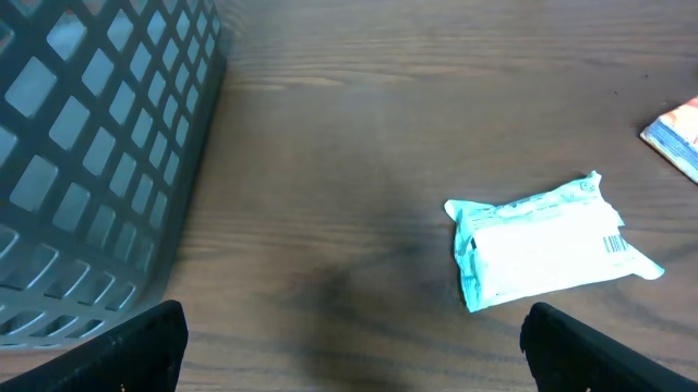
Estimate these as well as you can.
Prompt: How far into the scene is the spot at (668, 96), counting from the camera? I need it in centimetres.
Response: 31 centimetres.

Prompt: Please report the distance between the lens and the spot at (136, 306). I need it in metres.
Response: 0.23 metres.

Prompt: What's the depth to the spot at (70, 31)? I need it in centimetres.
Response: About 17 centimetres from the camera.

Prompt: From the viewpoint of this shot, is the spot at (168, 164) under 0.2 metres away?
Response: no

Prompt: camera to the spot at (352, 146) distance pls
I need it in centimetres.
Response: That's 32 centimetres.

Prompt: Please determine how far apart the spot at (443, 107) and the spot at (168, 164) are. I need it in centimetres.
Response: roughly 24 centimetres

